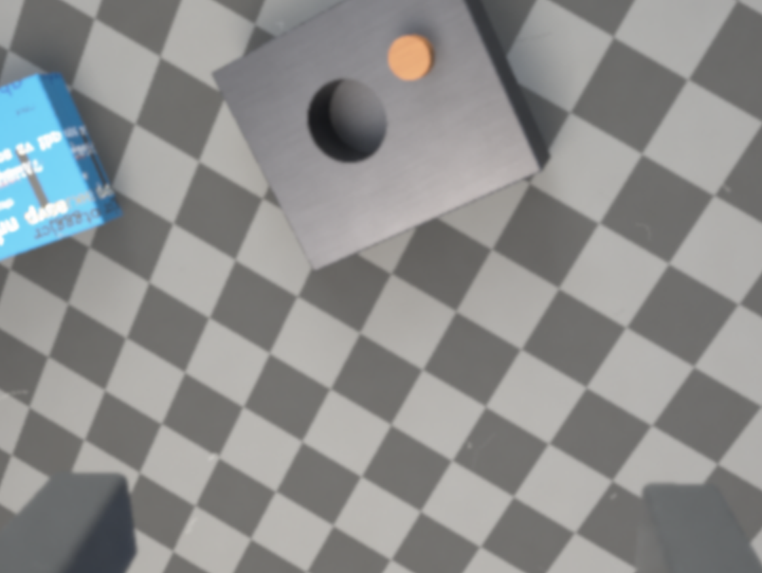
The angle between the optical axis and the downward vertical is 24 deg.
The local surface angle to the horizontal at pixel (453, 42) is 0 deg.
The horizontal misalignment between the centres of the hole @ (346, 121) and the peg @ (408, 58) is 1.1 in.
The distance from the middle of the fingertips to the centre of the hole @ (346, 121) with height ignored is 2.5 in.
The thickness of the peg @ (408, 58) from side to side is 0.5 in.
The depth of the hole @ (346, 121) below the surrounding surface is 0.8 in.
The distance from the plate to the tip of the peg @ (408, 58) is 0.3 in.
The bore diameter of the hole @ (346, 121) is 1.0 in.
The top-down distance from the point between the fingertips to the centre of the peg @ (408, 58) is 2.4 in.
